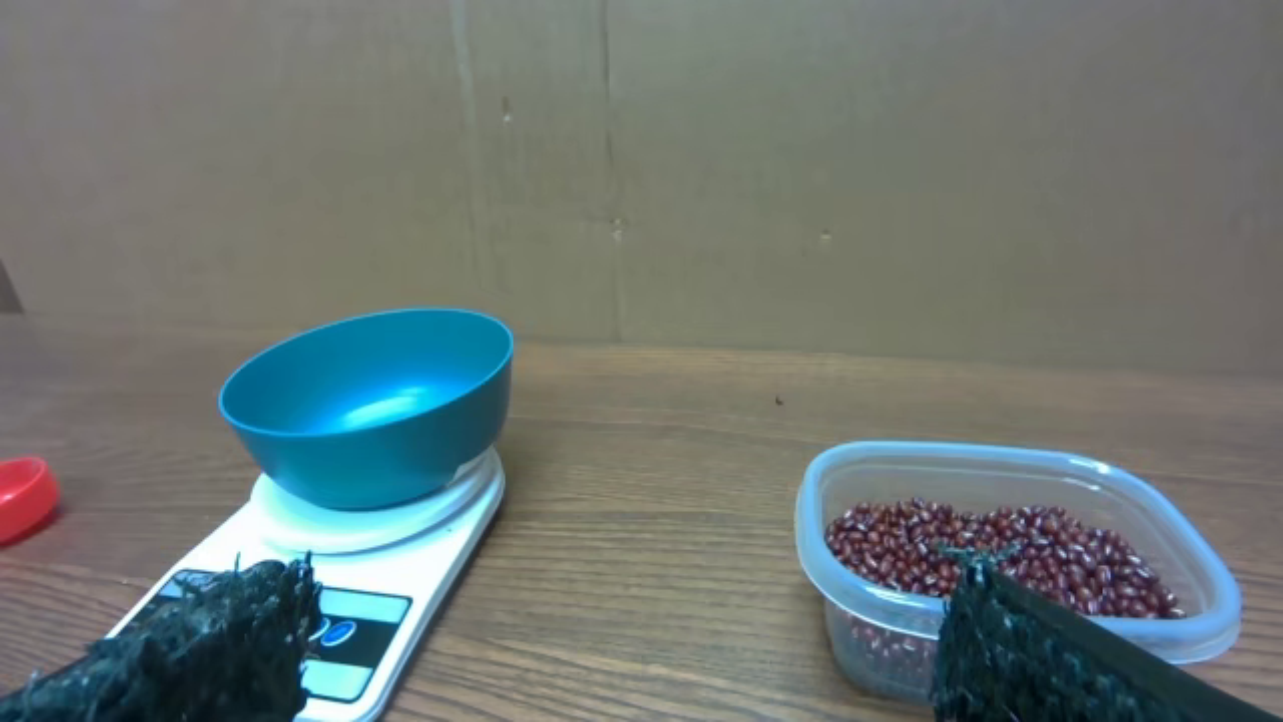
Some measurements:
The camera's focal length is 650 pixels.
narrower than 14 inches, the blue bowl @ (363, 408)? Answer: Yes.
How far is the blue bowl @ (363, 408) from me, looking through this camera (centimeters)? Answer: 44.9
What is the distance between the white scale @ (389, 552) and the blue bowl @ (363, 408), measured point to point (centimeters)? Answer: 13.3
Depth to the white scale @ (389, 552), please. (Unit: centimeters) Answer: 35.0
